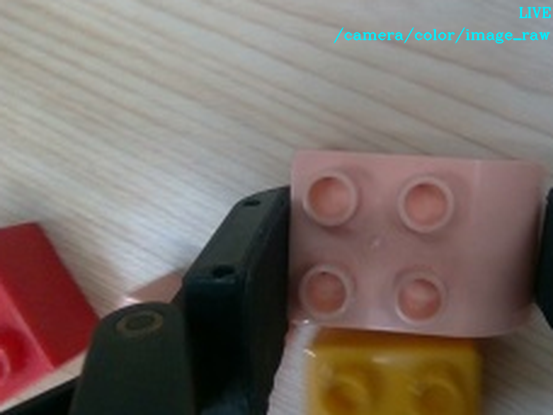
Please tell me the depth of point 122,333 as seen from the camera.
Around 68 millimetres.
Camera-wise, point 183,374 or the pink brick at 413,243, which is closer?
Point 183,374.
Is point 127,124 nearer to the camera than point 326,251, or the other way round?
Point 326,251.
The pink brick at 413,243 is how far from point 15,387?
Around 84 millimetres.
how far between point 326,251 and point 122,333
Around 35 millimetres.
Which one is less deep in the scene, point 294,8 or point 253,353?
Point 253,353.
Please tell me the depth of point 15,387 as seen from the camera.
Around 114 millimetres.
